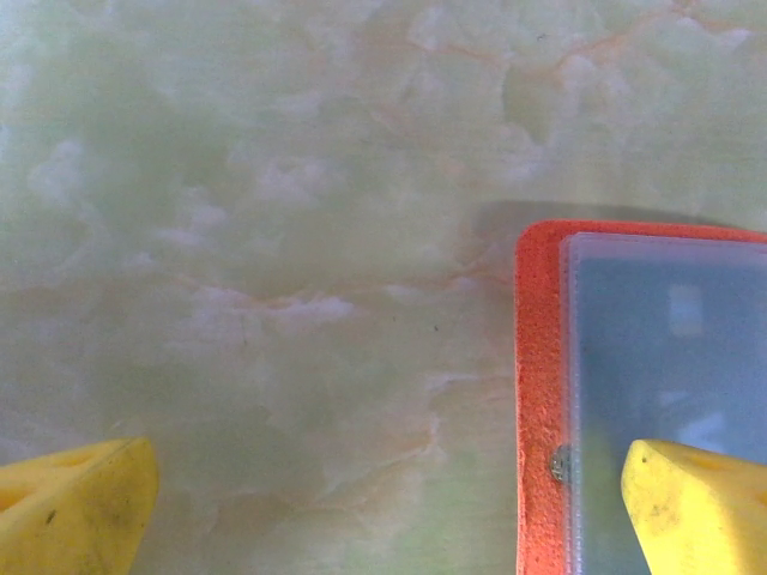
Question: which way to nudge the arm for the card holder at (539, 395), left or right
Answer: Right.

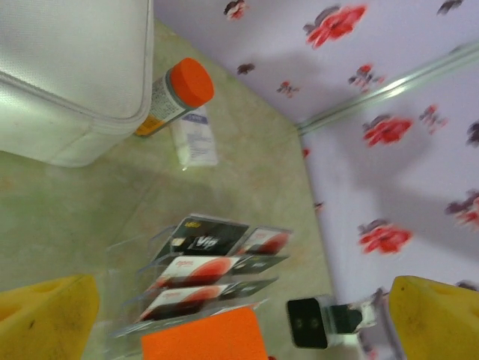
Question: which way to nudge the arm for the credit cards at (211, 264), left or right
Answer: Left.

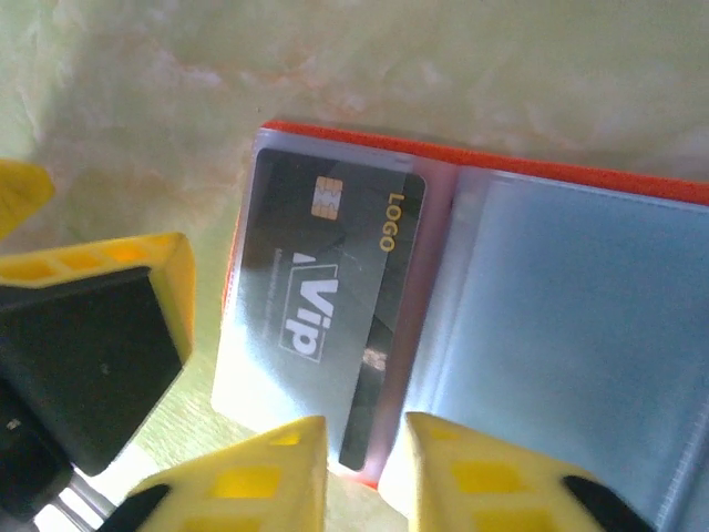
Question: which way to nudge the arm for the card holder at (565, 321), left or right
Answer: Right.

